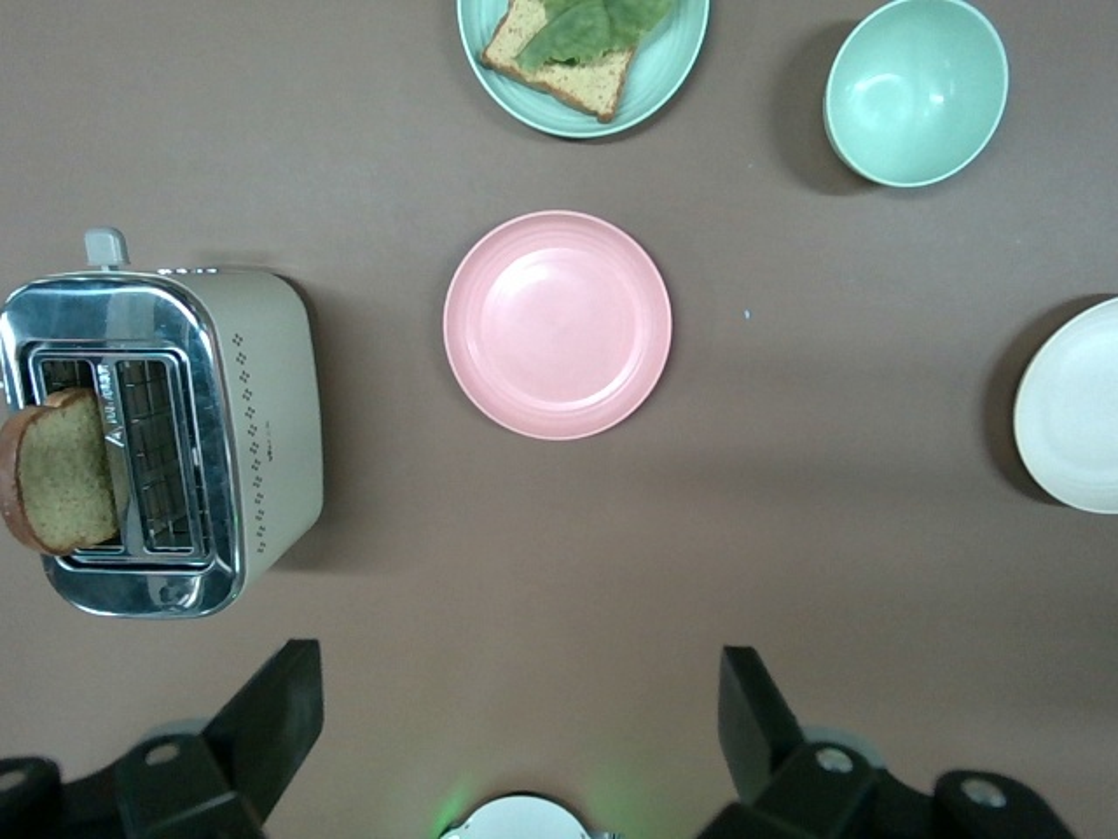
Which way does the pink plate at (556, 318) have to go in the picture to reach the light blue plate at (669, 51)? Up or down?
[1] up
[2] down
[1]
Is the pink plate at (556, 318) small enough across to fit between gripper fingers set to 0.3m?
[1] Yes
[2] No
[1]
